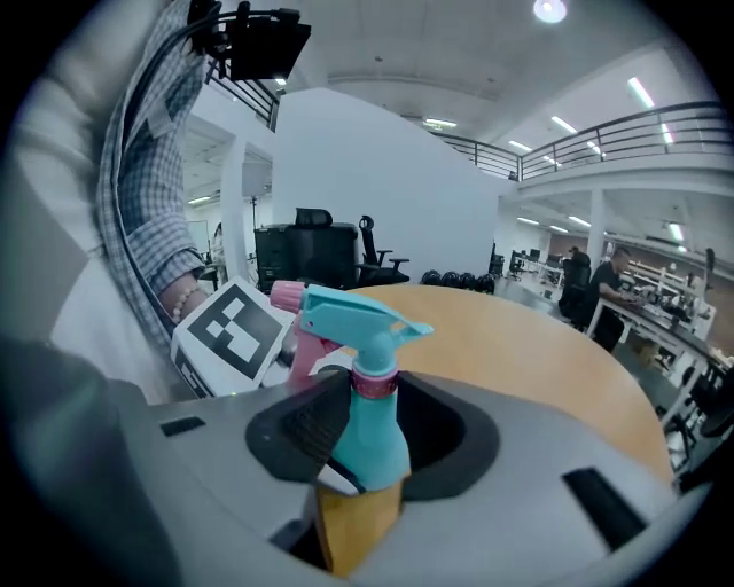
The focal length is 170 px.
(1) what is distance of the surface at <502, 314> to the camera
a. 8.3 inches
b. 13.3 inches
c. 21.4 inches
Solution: c. 21.4 inches
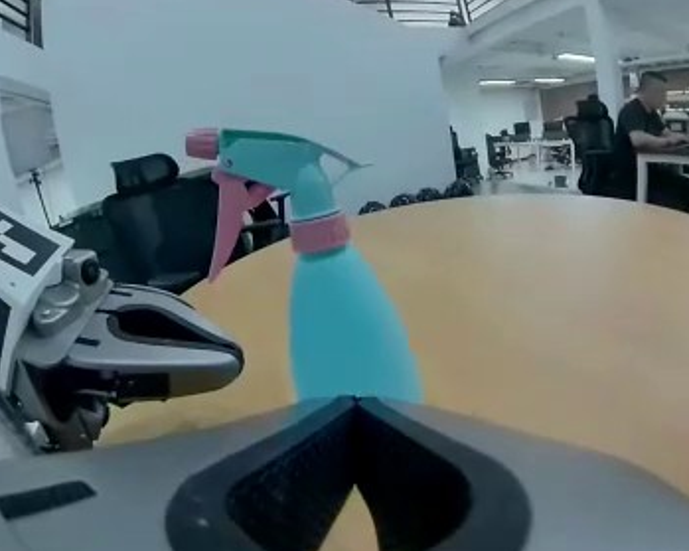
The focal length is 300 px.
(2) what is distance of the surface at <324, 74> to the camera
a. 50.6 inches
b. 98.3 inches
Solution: b. 98.3 inches
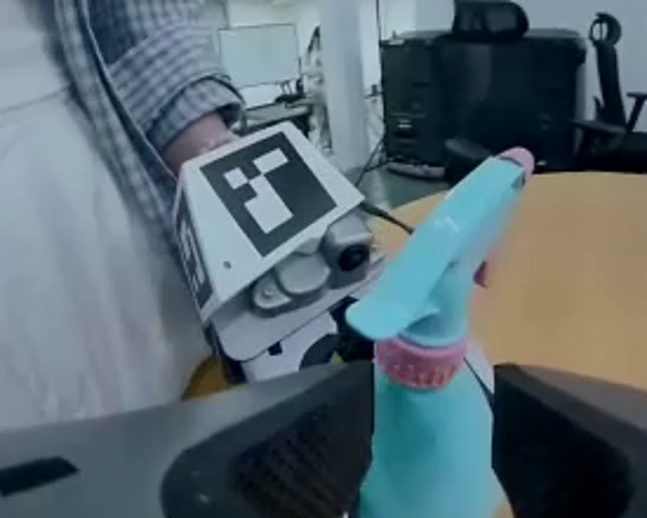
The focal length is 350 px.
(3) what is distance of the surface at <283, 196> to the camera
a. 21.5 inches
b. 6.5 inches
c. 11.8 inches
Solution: b. 6.5 inches
